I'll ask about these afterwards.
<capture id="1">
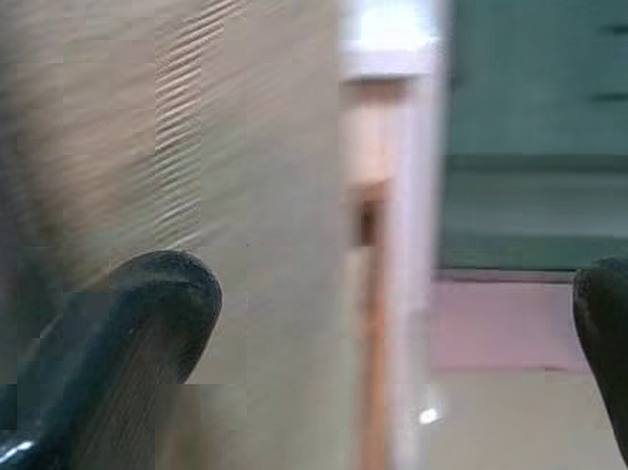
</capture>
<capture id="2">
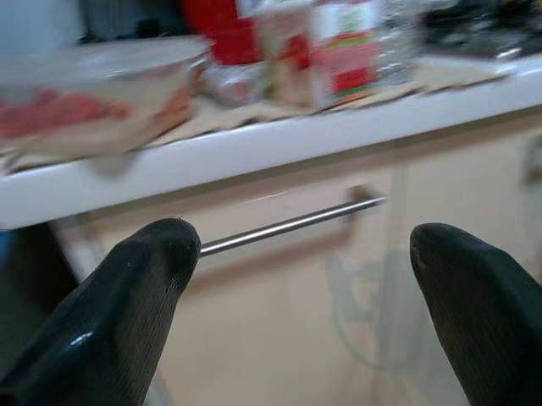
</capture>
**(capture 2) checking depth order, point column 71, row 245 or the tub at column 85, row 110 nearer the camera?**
tub at column 85, row 110

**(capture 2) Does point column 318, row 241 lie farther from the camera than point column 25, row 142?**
Yes.

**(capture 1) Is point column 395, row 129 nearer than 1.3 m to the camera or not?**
Yes.

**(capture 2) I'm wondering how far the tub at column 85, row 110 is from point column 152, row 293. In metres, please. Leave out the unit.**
0.215

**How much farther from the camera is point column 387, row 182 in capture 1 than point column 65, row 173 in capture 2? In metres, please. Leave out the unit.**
0.451

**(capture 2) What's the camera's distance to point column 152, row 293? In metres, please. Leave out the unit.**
0.073

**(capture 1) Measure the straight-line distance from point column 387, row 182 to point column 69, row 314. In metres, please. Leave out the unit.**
0.640

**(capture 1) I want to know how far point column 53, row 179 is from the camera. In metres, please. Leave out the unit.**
0.108

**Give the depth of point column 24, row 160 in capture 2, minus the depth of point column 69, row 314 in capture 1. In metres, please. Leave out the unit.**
0.170

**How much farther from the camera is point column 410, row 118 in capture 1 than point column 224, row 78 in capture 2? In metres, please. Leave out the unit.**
0.328

